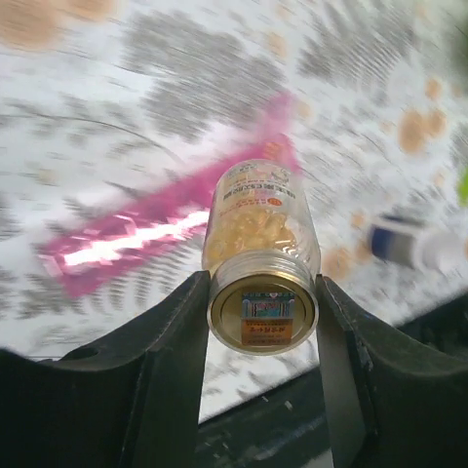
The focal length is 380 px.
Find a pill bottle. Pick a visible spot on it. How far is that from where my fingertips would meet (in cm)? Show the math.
Where the fingertips would meet: at (263, 283), depth: about 14.9 cm
Pill bottle: at (260, 257), depth: about 13.3 cm
Forward = object depth - fingertip depth = 13.3 - 14.9 = -1.6 cm
Right of the fingertips: about -0.1 cm
Down from the fingertips: about -1.1 cm
Straight-line distance = sqrt(forward^2 + right^2 + down^2) = sqrt((-1.6)^2 + (-0.1)^2 + (-1.1)^2) = 1.9 cm
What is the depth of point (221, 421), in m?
0.370
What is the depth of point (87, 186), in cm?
26.1
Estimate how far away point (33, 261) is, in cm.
25.3
